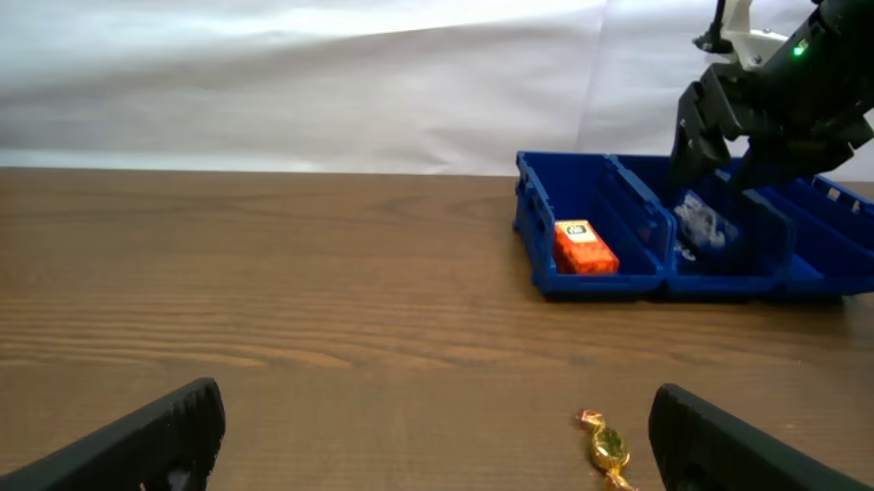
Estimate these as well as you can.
**Where does the gold candy @ (611, 456) sit, left or right, with respect to the gripper? Reply in plain English.**
The side of the gripper that the gold candy @ (611, 456) is on is the right.

**Where does the orange candy @ (583, 254) sit, left or right, with respect to the gripper? Reply in plain English.**
The side of the gripper that the orange candy @ (583, 254) is on is the right.

**How far in the gripper's pointing direction does the orange candy @ (583, 254) lie beyond the fingertips? Reply in plain English.**
Along the gripper's pointing direction, the orange candy @ (583, 254) lies ahead of the fingertips by 26.6 centimeters.

